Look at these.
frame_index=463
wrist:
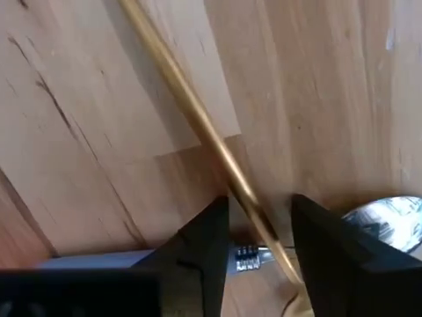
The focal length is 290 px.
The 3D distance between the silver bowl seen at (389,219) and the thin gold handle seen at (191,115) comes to 8.0 cm.
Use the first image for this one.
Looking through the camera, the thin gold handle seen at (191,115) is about 9.2 cm away.
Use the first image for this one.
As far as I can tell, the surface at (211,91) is 9.0 cm from the camera.
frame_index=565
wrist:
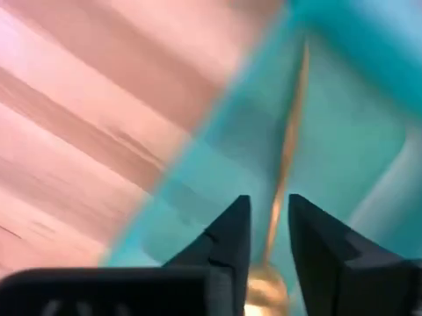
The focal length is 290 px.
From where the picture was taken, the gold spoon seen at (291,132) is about 17.6 cm away.
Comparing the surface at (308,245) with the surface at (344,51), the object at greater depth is the surface at (344,51).
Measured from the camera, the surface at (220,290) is 4.3 cm away.
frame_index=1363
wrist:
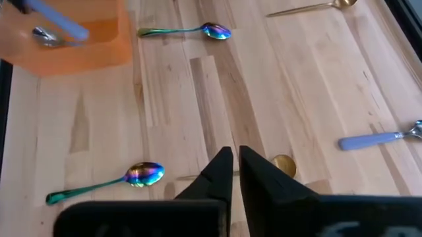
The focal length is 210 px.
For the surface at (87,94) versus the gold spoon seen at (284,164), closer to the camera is the gold spoon seen at (284,164).
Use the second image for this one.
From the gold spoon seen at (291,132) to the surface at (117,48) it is 11.4 cm.
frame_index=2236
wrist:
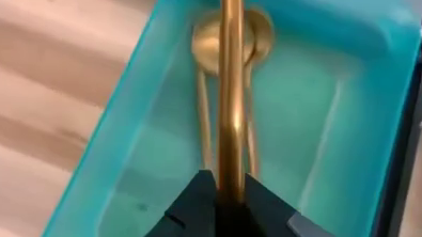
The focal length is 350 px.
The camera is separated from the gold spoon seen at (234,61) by 8.8 cm.
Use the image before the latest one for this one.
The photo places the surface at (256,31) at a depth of 40.6 cm.
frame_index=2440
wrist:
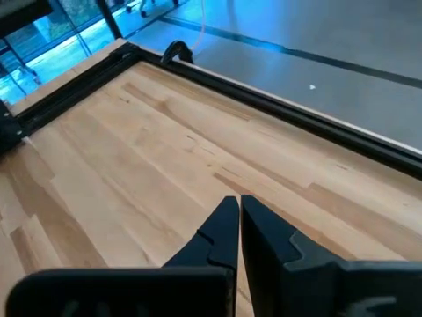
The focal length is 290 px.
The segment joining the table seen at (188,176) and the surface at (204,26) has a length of 279.0 cm.
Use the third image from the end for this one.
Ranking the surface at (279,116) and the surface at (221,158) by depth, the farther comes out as the surface at (279,116).
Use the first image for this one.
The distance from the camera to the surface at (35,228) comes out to 11.5 cm.
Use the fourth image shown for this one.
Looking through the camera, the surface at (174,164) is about 21.3 cm away.
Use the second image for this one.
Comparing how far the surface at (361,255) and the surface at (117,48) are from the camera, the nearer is the surface at (361,255).
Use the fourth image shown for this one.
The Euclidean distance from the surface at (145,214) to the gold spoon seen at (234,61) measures 14.3 cm.
